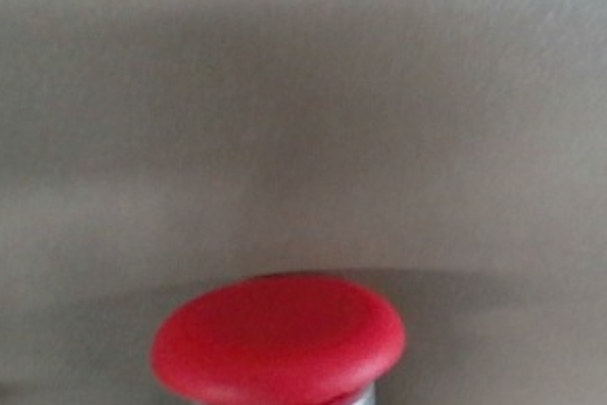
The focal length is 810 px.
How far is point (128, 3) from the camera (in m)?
0.125
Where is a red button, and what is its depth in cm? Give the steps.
Location: (274, 349)
Opposite edges: (153, 366), (404, 335)
Apparent size = √((404 − 153)² + (366 − 335)²) = 253 px
Actual size ≈ 3.9 cm
Distance from the camera = focal length × actual size ÷ apparent size = 810 × 3.9 ÷ 253 = 12.5 cm
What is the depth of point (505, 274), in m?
0.140
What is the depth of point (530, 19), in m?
0.126
